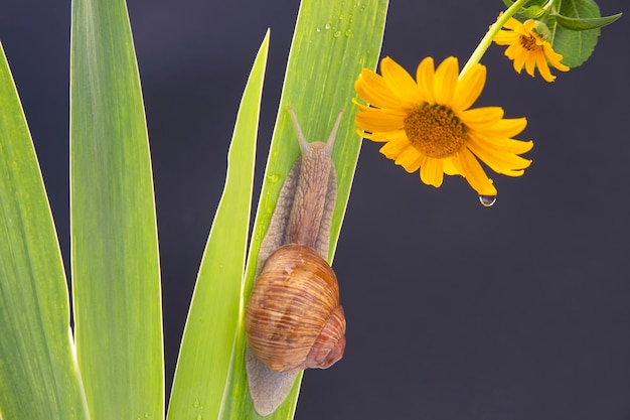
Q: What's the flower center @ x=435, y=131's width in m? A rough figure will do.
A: about 0.02m
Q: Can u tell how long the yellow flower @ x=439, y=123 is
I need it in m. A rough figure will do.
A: about 0.06m
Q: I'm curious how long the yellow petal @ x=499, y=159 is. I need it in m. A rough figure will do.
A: about 0.02m
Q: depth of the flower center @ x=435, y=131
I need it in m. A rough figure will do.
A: about 0.31m
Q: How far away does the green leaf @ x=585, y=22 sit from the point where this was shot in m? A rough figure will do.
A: about 0.29m
